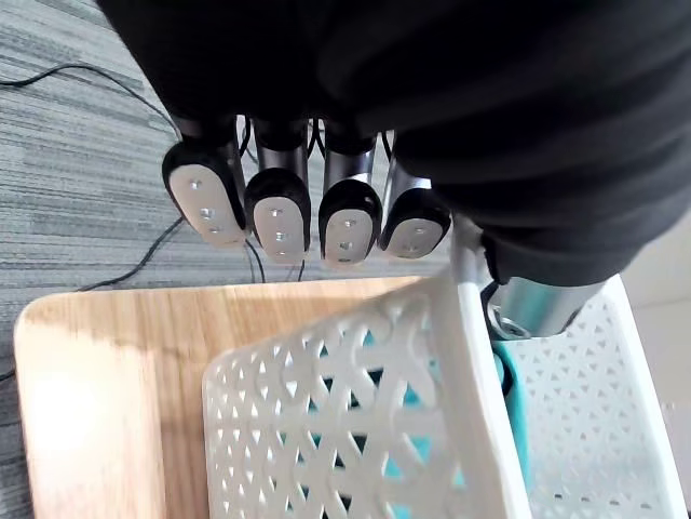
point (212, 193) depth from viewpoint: 99 millimeters.
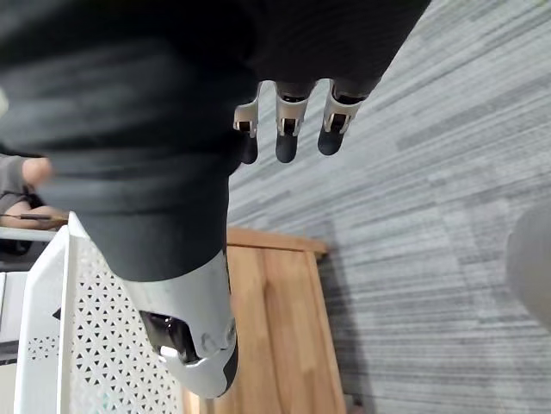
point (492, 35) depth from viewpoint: 526 millimeters.
